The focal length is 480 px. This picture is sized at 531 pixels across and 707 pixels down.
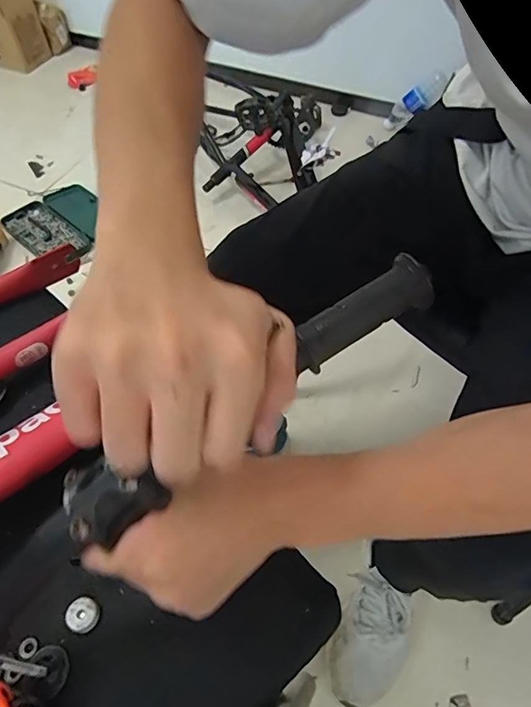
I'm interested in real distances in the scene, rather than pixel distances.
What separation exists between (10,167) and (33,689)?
4.765ft

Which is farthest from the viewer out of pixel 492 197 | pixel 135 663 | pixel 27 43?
pixel 27 43

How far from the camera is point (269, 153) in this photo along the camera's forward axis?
4.578 ft

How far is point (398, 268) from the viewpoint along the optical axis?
283mm

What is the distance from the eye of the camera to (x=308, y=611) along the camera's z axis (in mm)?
334

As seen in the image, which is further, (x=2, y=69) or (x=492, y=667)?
(x=2, y=69)

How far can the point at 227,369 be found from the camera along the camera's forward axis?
17.7 centimetres

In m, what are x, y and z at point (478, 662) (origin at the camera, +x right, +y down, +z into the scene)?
(0.312, 0.454, 0.697)

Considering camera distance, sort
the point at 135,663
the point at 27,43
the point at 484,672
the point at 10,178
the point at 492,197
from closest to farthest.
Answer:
1. the point at 135,663
2. the point at 492,197
3. the point at 484,672
4. the point at 10,178
5. the point at 27,43

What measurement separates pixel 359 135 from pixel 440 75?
0.900 ft

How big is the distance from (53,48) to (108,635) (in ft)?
6.708

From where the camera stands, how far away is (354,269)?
51.1 cm

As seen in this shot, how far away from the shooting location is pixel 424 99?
4.622 feet

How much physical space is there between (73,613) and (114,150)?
30.4 cm

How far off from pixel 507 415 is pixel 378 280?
0.118 meters

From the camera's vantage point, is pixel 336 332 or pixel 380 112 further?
pixel 380 112

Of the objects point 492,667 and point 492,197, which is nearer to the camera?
point 492,197

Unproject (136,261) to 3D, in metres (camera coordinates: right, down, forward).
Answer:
(-0.057, -0.041, 0.211)

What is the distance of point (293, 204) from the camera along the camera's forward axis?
48.8 cm

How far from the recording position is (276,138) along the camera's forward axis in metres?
1.320

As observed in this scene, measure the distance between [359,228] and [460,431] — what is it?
0.288m

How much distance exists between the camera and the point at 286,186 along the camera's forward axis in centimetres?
133.6

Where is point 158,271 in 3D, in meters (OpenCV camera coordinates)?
(-0.047, -0.036, 0.207)
